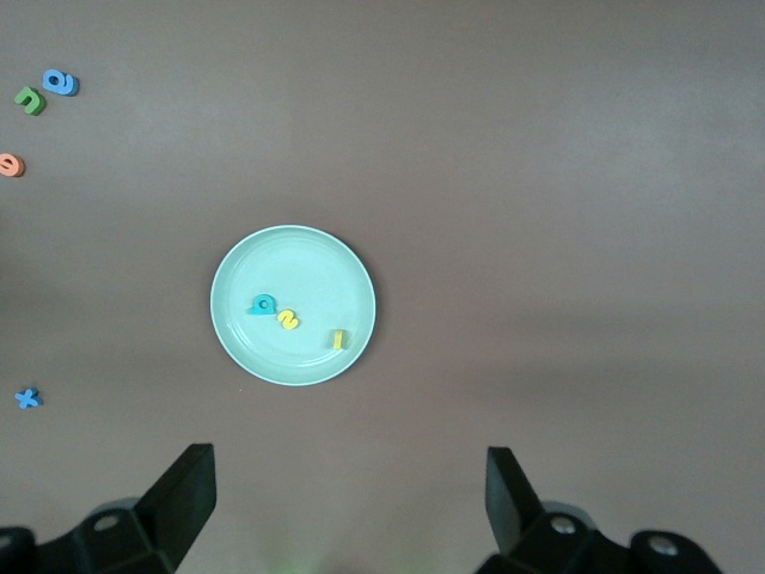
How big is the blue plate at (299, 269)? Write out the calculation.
Actual size ≈ 19.8 cm
Edges: (210, 305), (374, 305)
Apparent size = 374 - 210 = 164 px
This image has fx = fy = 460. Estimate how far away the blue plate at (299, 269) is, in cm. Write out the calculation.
Depth = focal length × actual size / apparent size = 460 × 19.8 / 164 = 55.5 cm
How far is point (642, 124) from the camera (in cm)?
53.6
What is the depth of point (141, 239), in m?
0.566
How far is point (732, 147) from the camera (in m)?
0.541
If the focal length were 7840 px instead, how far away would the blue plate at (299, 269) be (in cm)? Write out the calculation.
Depth = focal length × actual size / apparent size = 7840 × 19.8 / 164 = 946.5 cm
